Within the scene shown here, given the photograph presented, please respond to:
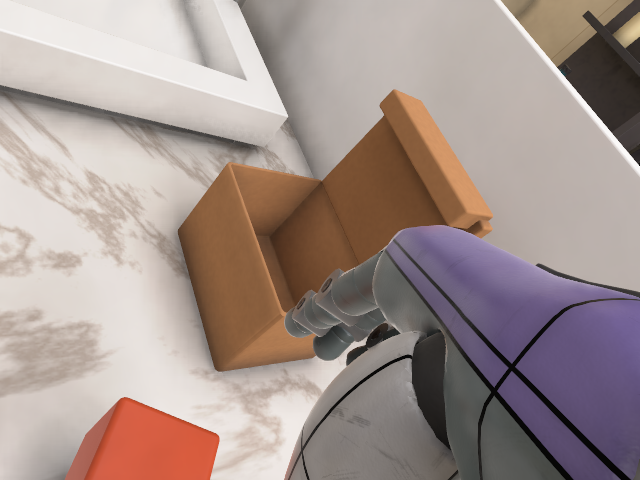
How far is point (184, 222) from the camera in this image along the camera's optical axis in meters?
0.406

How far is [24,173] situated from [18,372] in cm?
15.3

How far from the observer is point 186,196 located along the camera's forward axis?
44.7 centimetres

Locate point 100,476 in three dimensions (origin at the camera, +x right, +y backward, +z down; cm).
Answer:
(-8.4, -18.7, 9.1)

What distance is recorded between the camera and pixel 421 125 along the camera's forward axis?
0.336 m

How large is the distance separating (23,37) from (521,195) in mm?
401

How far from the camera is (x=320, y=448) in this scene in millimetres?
92

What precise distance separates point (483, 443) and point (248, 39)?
57.3 centimetres

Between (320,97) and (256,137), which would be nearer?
(256,137)

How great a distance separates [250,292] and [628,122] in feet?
5.648

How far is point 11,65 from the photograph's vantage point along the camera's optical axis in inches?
14.33

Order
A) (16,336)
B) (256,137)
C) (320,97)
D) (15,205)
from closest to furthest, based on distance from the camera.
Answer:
1. (16,336)
2. (15,205)
3. (256,137)
4. (320,97)

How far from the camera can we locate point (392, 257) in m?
0.128

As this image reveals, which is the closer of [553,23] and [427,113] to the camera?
[427,113]

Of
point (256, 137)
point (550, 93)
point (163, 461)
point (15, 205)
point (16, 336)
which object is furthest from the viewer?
point (256, 137)

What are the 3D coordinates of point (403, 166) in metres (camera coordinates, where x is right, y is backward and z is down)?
(0.062, -0.363, -0.055)

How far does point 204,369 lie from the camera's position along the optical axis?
356mm

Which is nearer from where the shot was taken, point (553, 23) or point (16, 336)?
point (16, 336)

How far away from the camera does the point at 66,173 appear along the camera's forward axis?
1.249 feet

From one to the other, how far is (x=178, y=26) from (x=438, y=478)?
61.4 centimetres

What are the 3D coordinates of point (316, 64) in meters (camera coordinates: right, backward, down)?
(-0.004, -0.607, -0.218)

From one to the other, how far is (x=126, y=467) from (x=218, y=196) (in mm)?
214

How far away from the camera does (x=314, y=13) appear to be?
0.615 m
